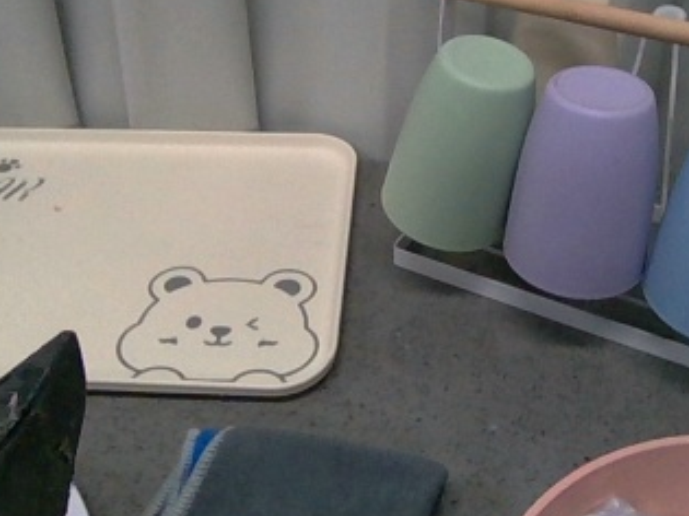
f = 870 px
**Question:** how wide would u say the pale green cup at (447, 191) is
Give it in centimetres.
**Answer:** 6.8 cm

**Question:** What's the distance to the cup rack from the camera position? Give it in centimetres.
**Answer:** 49.8 cm

**Question:** How far does the pale green cup at (447, 191) extend at its longest? Give it in centimetres.
**Answer:** 12.4 cm

